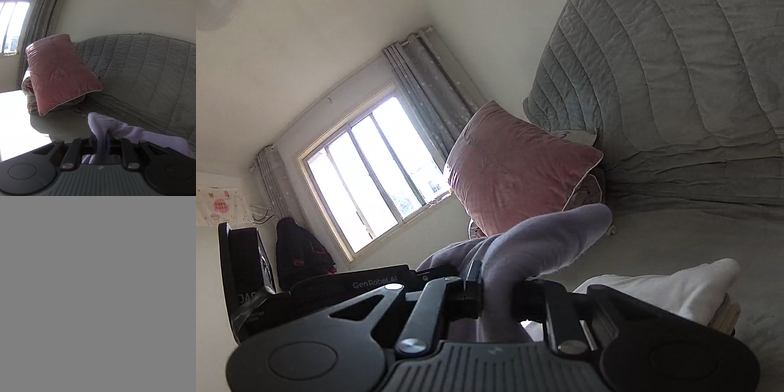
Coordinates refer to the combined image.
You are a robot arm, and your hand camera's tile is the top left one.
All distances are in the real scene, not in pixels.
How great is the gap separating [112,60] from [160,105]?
0.513 metres

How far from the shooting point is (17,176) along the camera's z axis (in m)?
0.039

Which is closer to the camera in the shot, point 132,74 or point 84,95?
point 132,74

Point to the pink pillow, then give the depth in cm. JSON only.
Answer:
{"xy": [59, 72], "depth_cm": 60.3}

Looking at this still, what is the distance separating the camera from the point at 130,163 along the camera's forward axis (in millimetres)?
59

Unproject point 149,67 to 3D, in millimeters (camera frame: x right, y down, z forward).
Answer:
(320, -200, 647)

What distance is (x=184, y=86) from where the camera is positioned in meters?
0.488

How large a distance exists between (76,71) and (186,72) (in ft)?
2.079

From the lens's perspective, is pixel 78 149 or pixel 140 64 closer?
pixel 78 149

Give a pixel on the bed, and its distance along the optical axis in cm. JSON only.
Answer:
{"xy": [11, 120], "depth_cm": 52.5}

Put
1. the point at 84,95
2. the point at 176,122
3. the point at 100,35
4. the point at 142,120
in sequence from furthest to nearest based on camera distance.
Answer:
the point at 100,35
the point at 84,95
the point at 142,120
the point at 176,122

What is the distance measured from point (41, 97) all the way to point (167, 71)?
0.747m

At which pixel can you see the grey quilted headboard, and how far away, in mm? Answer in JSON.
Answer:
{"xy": [154, 75], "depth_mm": 613}

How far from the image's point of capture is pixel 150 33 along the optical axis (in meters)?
0.692

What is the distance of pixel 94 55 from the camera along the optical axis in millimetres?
1031

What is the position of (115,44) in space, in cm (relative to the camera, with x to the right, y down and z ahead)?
(14.3, -44.9, 85.3)

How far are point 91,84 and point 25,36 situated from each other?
6.120 ft

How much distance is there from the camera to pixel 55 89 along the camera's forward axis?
1.941 ft

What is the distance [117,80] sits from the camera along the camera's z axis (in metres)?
0.780

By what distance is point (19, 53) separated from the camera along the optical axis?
159.1 centimetres
